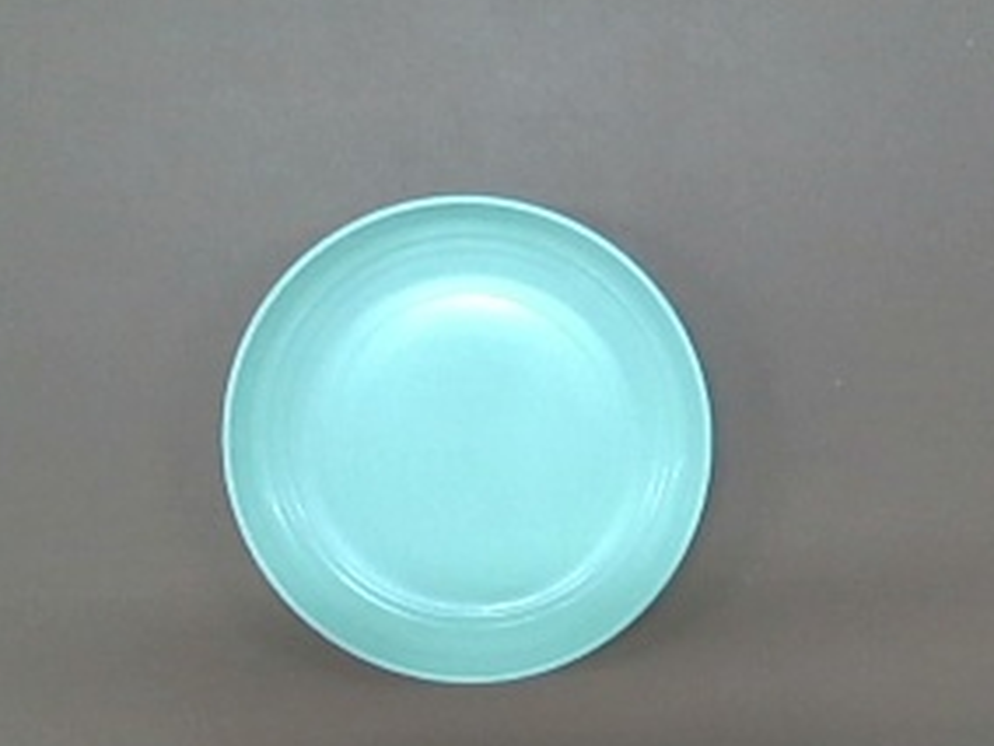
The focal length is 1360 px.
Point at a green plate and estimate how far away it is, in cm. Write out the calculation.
Pixel: (463, 439)
Endpoints: (467, 197), (467, 681)
Apparent size = 681 − 197 = 484 px
Real size ≈ 19.6 cm
Depth = focal length × real size / apparent size = 1360 × 19.6 / 484 = 55.1 cm
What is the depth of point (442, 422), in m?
0.566
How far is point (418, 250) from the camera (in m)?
0.549
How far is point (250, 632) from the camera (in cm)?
58.4
